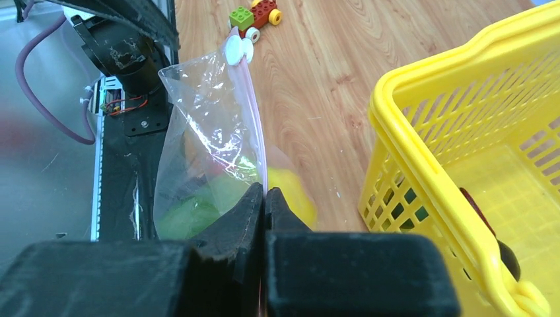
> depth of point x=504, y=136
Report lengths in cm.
39.6
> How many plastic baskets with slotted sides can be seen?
One basket
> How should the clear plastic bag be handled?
Hold it gently by its edge and avoid pulling hard, so the thin plastic doesn't tear.
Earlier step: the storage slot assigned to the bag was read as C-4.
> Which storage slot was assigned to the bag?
The bag was assigned to storage slot C-4.
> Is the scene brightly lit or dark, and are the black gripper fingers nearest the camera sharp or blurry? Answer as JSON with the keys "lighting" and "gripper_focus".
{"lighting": "bright", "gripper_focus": "blurry"}
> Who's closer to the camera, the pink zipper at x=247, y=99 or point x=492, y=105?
pink zipper at x=247, y=99
